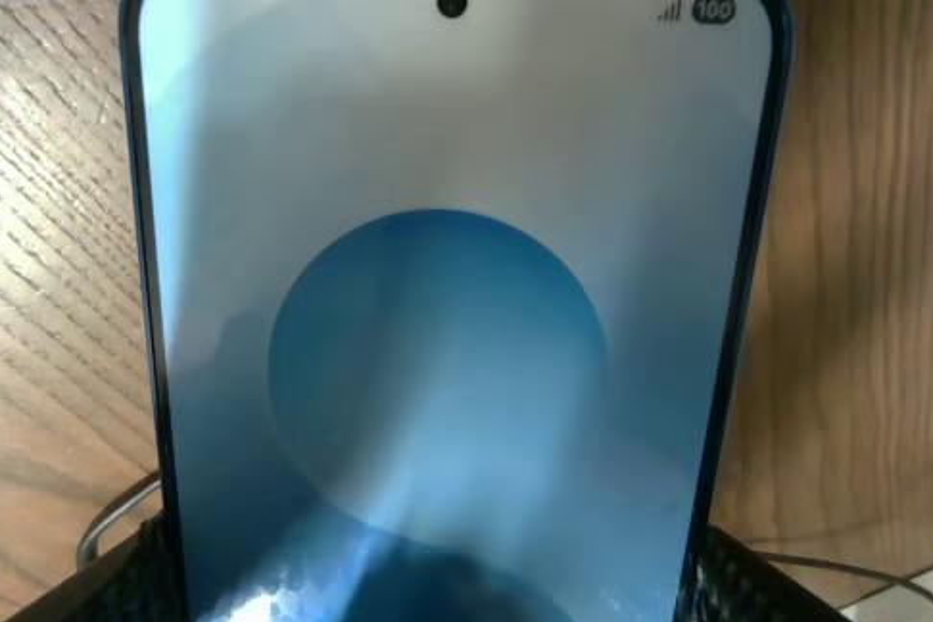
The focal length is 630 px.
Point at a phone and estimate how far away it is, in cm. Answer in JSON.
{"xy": [450, 175], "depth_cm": 7.4}
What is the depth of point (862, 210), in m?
0.20
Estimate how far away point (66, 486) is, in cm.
21.2
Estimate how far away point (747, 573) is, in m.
0.08
